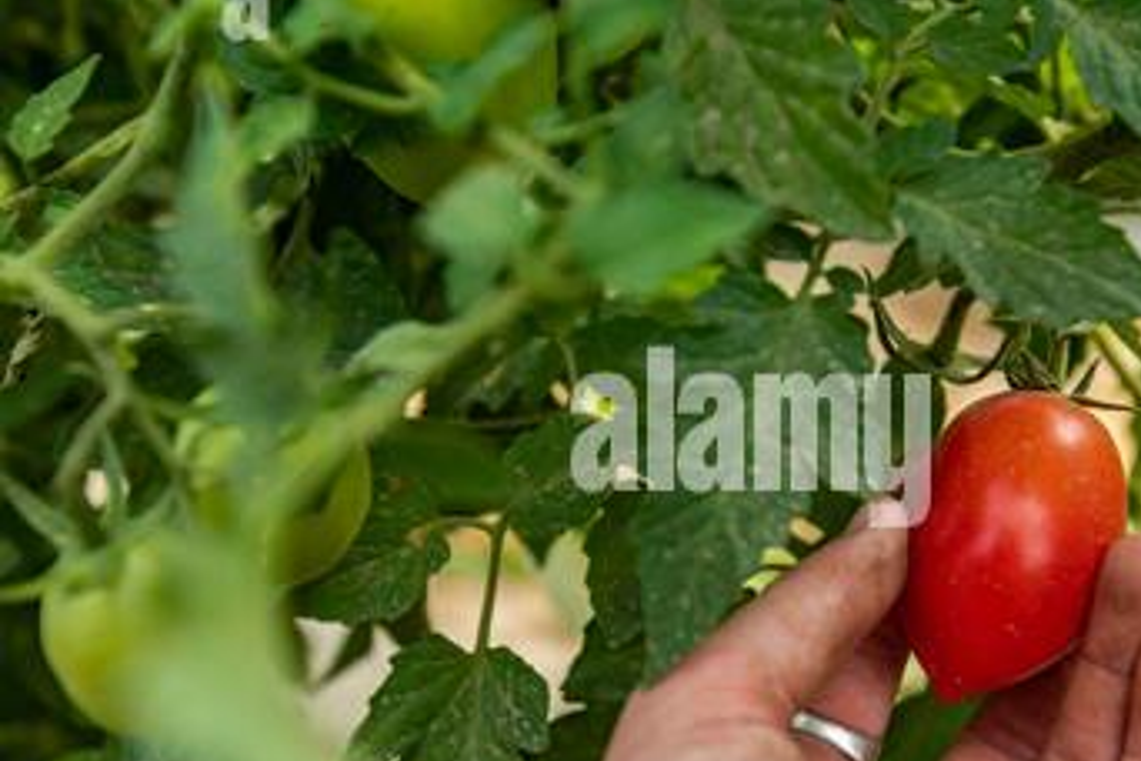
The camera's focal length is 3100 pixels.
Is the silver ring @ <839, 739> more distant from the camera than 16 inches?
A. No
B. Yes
B
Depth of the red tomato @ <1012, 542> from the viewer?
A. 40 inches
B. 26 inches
B
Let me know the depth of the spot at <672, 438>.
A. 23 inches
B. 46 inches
A
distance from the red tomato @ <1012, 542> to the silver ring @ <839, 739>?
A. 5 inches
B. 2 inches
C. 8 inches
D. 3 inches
D
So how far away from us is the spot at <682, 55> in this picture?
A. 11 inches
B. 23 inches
B
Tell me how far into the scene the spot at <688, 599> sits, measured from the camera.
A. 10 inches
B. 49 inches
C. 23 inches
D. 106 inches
C
